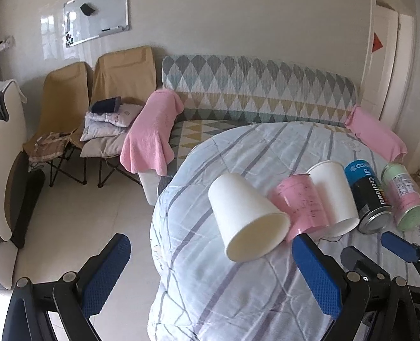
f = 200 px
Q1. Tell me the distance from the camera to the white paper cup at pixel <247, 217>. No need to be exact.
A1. Around 161 mm

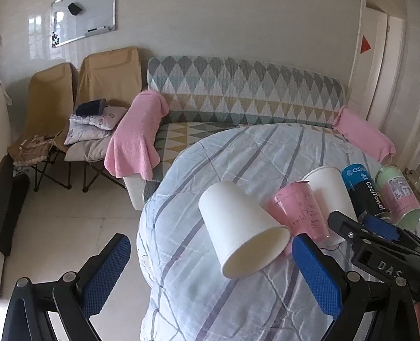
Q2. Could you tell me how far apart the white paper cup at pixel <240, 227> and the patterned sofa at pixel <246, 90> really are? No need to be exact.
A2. Around 1228 mm

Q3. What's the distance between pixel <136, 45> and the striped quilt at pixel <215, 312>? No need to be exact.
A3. Around 1483 mm

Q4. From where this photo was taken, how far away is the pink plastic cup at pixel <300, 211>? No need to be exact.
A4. Around 175 mm

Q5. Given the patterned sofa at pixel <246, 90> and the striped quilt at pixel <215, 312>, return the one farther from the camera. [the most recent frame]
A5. The patterned sofa

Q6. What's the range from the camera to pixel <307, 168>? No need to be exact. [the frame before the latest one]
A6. Around 324 mm

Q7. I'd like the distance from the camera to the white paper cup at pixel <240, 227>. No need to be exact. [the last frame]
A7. Around 148 mm

